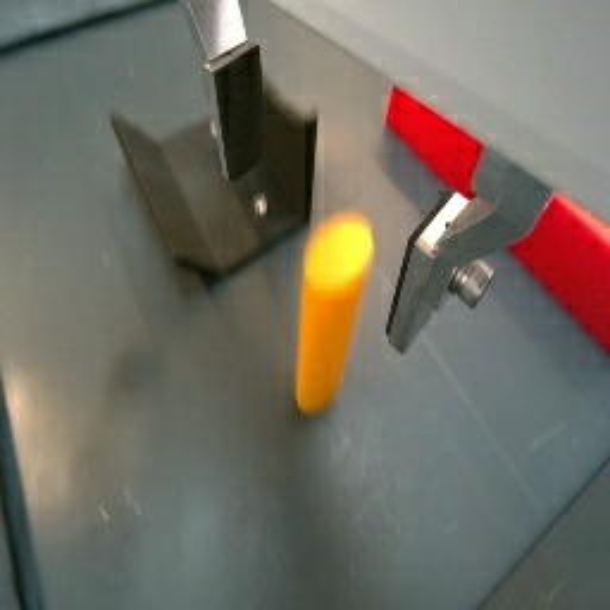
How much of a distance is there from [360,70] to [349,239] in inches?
10.75

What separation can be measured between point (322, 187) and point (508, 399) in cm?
17.8

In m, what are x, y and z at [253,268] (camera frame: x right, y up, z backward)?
(-0.032, 0.020, -0.270)

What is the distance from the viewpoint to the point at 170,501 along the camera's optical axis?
0.673 feet

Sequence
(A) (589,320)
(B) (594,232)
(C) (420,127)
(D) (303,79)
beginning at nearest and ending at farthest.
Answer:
(B) (594,232) → (A) (589,320) → (C) (420,127) → (D) (303,79)

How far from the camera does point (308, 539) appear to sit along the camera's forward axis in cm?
20.0

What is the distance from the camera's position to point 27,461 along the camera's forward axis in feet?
0.69

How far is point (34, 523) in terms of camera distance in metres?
0.20

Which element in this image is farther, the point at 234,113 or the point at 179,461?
the point at 179,461

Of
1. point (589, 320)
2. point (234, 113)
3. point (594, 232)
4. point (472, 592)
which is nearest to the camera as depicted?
point (234, 113)

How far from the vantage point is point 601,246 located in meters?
0.23

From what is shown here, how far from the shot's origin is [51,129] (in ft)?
1.06

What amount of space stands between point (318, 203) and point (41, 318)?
8.13 inches

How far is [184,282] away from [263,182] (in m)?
0.09

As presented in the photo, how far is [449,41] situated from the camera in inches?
2.48

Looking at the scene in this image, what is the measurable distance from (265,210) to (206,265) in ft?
0.20

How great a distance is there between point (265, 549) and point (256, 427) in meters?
0.05

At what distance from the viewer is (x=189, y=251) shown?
0.24 m

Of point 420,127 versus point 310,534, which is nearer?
point 310,534

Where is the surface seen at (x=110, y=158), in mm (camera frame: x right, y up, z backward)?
(-158, 92, -310)

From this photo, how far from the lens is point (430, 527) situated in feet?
0.67

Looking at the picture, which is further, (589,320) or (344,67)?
(344,67)

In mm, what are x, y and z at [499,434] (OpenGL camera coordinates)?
(124, -60, -227)
